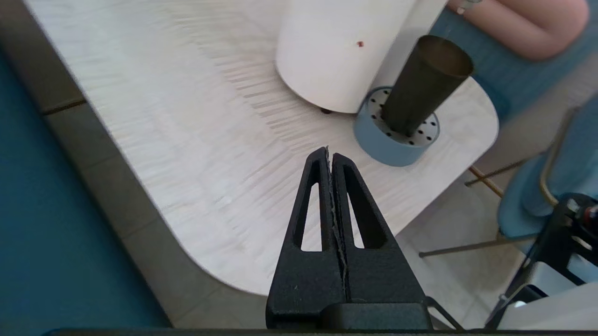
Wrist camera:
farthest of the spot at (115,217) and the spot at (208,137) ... the spot at (115,217)
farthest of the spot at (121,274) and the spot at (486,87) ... the spot at (486,87)
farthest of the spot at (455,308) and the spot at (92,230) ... the spot at (455,308)
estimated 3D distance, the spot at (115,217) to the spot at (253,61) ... 0.945 m
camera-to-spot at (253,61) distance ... 0.532 m
